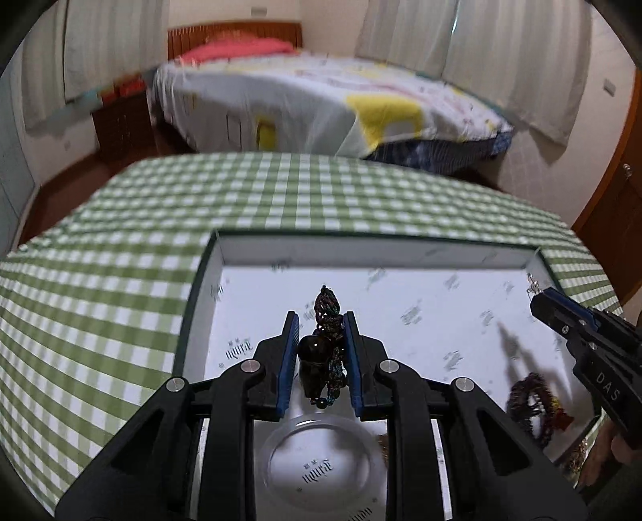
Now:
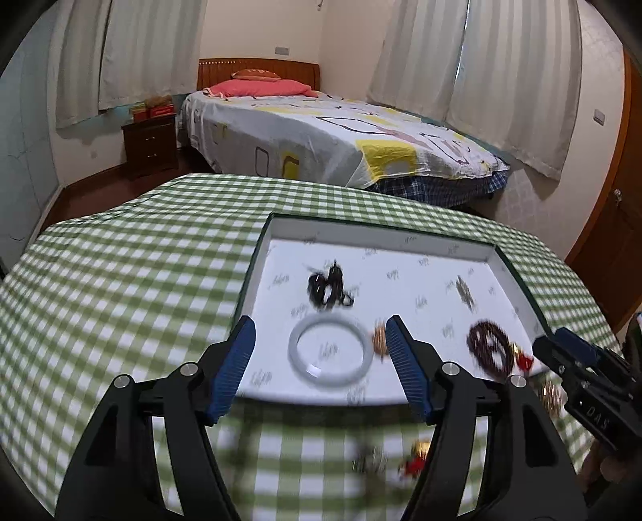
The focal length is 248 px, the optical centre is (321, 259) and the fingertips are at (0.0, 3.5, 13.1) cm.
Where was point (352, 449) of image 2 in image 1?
out of view
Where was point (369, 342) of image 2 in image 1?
[376, 447]
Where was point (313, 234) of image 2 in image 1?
[286, 255]
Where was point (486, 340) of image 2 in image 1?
[528, 402]
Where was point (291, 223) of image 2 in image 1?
[250, 244]
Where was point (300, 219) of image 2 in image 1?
[263, 237]
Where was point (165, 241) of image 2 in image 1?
[93, 282]
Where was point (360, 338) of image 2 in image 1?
[363, 444]
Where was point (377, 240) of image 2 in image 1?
[386, 255]
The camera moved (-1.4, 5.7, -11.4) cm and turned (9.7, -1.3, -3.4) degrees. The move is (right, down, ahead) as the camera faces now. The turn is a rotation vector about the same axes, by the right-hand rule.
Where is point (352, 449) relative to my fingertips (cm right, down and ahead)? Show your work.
Match in image 1: out of view, so can't triangulate
Estimated depth ≈ 13.3 cm
Right of the camera ≈ 2.1 cm
Down from the camera ≈ 13.2 cm
Offset = (right, down, depth) − fingertips = (2.1, 13.2, 13.3) − (0.0, 3.5, 13.1) = (2.1, 9.7, 0.2) cm
Between the fingers? no
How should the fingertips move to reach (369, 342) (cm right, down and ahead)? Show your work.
Match in image 1: (376, 447)
Lens distortion: too large to triangulate
Estimated depth ≈ 19.6 cm
Right of the camera ≈ 4.0 cm
Down from the camera ≈ 6.9 cm
Offset = (right, down, depth) − fingertips = (4.0, 6.9, 19.6) − (0.0, 3.5, 13.1) = (4.0, 3.4, 6.5) cm
Between the fingers? no
